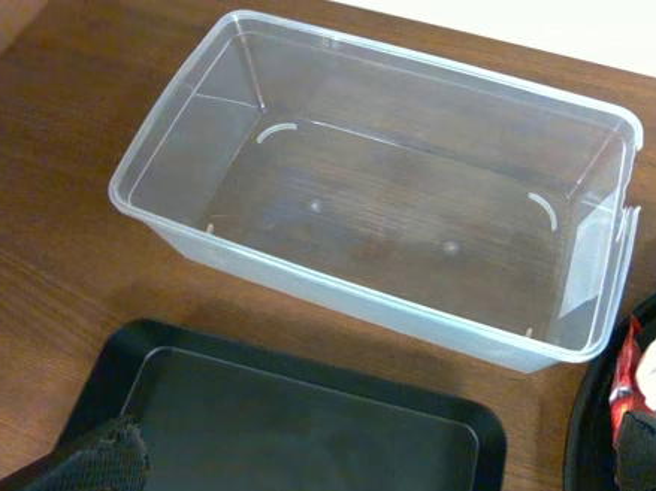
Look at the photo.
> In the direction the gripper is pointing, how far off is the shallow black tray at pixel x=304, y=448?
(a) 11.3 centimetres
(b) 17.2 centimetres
b
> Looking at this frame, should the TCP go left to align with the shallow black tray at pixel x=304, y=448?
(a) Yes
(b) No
a
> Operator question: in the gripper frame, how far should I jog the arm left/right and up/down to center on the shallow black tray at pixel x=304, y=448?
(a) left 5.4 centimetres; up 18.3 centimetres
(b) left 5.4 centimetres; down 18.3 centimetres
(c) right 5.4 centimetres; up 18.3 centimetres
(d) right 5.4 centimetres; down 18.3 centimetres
b
